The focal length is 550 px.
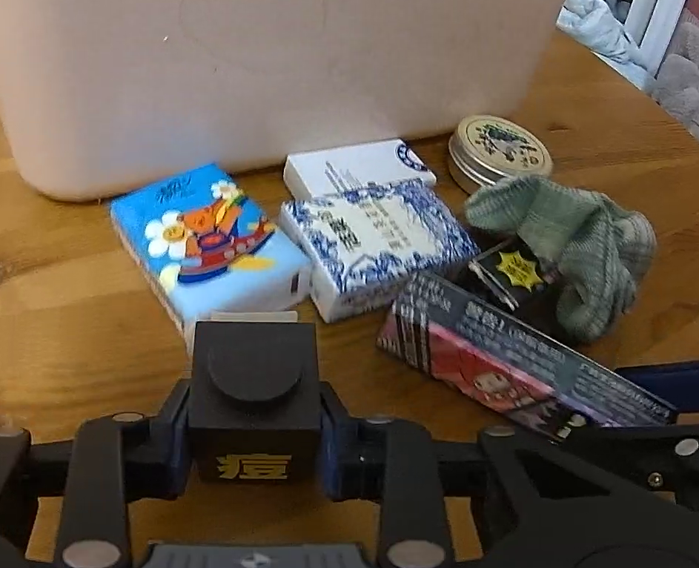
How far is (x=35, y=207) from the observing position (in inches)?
8.21

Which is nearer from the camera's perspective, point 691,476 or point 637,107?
point 691,476

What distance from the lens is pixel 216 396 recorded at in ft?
0.409

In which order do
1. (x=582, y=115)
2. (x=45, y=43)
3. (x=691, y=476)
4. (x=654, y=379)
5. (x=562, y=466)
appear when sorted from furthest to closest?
(x=582, y=115) > (x=654, y=379) > (x=45, y=43) > (x=691, y=476) > (x=562, y=466)

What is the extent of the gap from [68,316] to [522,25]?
9.31 inches

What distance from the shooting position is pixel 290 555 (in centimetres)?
6.2

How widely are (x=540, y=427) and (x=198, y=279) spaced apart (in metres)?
0.125

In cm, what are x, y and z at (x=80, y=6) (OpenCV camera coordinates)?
(-7.9, -8.5, 13.8)

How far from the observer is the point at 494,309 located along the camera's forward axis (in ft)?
0.609

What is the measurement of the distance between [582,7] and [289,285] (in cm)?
69.7

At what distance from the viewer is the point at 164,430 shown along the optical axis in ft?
0.363

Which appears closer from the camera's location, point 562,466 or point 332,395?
point 562,466

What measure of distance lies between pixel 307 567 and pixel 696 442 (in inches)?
4.58

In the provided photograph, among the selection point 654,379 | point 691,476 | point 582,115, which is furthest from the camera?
point 582,115

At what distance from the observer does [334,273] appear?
0.606ft

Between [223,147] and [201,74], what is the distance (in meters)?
0.039

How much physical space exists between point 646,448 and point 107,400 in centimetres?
16.4

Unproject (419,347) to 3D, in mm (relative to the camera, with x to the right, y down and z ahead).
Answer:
(24, 21, 182)

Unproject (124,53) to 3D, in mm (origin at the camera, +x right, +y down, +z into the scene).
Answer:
(-72, -76, 159)

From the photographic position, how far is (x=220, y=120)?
0.202 m

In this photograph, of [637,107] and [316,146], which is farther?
[637,107]

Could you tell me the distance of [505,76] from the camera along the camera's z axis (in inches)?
10.37

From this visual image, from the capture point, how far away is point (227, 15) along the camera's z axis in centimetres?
16.5
